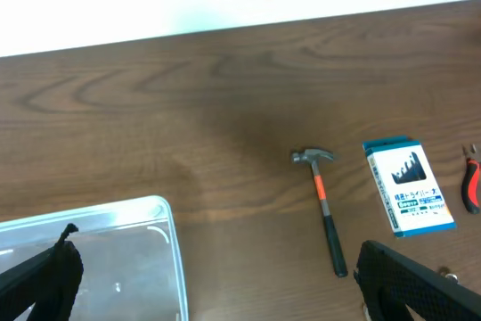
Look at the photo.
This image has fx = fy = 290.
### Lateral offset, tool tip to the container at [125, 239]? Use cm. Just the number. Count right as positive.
-13.2

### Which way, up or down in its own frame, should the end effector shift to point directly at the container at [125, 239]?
down

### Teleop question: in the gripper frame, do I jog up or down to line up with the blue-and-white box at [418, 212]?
down

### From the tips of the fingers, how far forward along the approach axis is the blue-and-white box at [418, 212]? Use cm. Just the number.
26.1

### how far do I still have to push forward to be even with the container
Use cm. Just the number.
25.4

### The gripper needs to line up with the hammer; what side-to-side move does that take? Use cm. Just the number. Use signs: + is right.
13.9

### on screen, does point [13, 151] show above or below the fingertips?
above

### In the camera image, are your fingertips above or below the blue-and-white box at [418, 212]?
below

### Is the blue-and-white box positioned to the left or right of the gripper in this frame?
right

